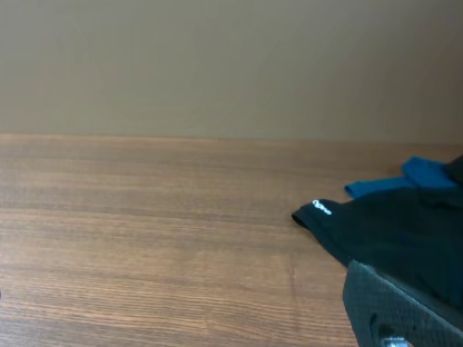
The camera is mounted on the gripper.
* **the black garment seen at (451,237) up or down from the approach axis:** Down
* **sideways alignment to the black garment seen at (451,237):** Right 0.278 m
